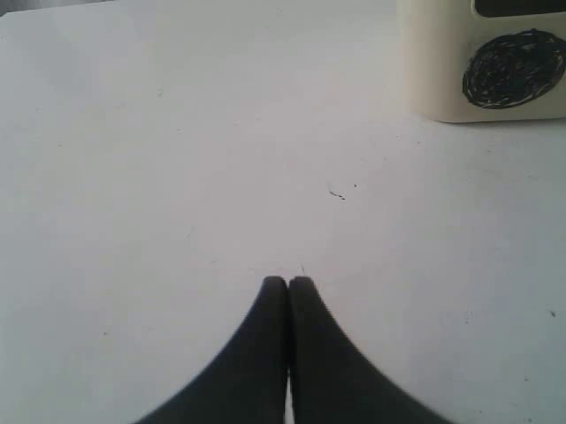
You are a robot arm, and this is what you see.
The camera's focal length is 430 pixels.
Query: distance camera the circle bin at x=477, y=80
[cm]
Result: 32 centimetres.
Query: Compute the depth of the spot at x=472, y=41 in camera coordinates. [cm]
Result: Close to 30 centimetres.
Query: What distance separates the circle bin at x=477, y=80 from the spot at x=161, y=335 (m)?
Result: Somewhere around 0.28 metres.
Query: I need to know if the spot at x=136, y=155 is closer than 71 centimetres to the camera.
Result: yes
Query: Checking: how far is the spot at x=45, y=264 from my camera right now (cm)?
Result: Somewhere near 31 centimetres.
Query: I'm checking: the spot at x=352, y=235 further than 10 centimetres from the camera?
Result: yes
